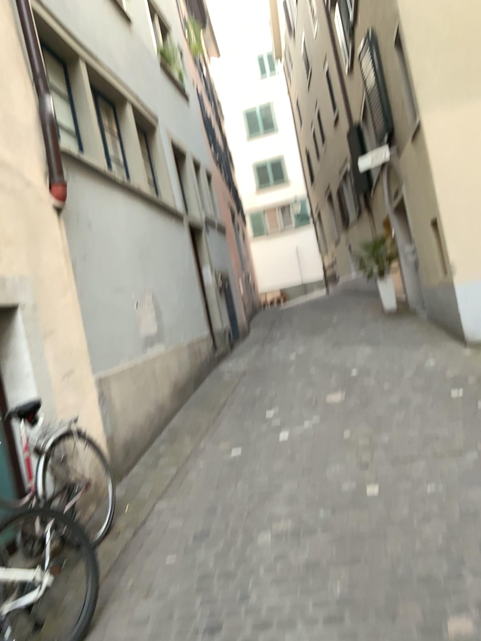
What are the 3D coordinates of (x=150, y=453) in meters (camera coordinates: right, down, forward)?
(-0.80, 1.18, 4.72)

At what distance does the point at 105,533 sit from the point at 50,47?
148 inches

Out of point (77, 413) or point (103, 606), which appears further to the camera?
point (77, 413)

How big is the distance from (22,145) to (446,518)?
334cm

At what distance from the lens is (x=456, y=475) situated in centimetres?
319

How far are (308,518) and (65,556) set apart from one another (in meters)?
1.34

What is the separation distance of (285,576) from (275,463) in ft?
4.76

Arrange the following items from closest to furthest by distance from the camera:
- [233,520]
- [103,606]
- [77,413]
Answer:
[103,606], [233,520], [77,413]

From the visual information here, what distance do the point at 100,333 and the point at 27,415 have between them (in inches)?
55.9

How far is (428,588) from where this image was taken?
223 cm

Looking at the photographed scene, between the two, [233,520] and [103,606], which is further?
[233,520]

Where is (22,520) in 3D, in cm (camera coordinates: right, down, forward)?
(-92, 85, 227)

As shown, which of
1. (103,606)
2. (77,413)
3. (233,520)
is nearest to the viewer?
(103,606)

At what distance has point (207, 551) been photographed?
287 cm

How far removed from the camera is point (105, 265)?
186 inches

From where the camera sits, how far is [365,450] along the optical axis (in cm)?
383

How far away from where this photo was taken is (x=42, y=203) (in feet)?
11.9

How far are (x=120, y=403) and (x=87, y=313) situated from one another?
832 mm

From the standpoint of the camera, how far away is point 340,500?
316 centimetres

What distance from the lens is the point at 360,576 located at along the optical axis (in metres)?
2.40

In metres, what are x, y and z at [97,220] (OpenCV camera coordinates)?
(-1.26, -0.86, 4.71)

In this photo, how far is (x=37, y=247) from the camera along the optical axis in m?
3.54
